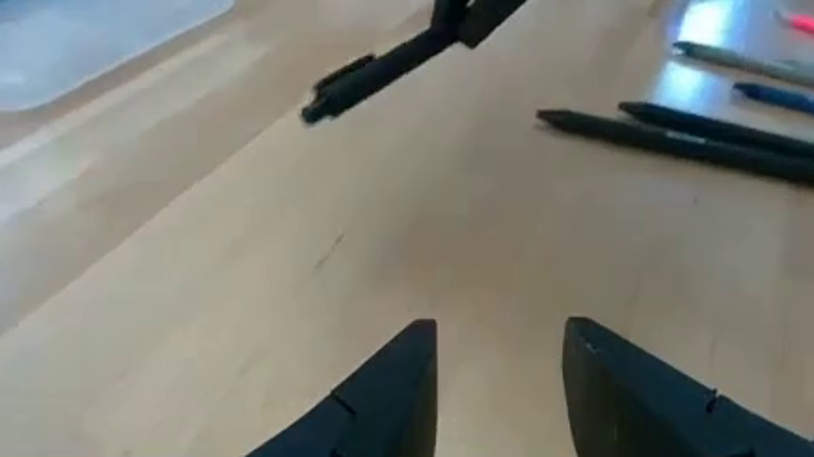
**Question:** How far is the dark pencil located at [662, 140] from the end of the gripper fingers (cm)?
**Answer:** about 23.5 cm

